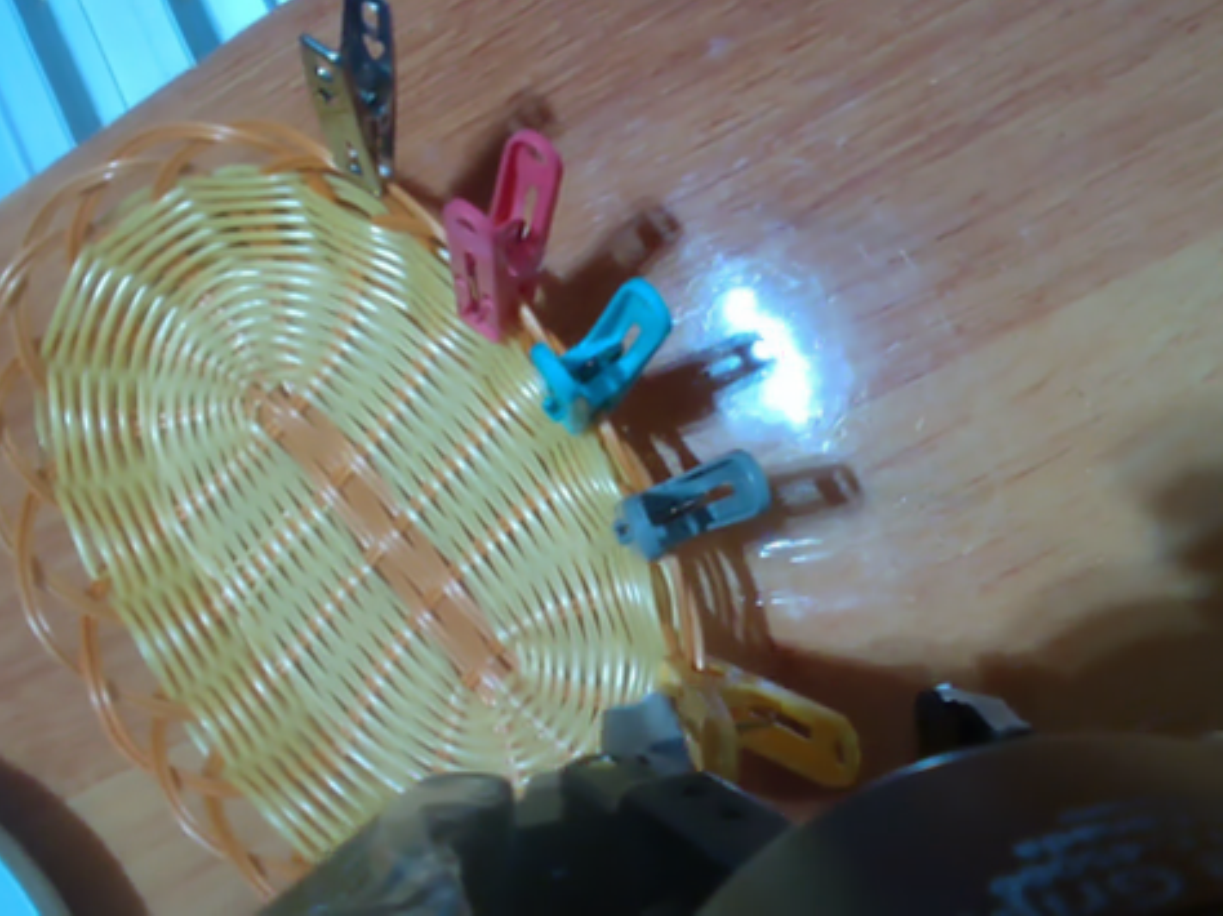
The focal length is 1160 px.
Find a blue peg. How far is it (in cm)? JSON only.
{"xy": [620, 339], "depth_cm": 23.3}
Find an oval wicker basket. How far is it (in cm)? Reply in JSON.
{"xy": [300, 465], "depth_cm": 30.6}
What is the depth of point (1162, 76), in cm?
25.5
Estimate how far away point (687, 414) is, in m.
0.29
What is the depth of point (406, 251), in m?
0.28
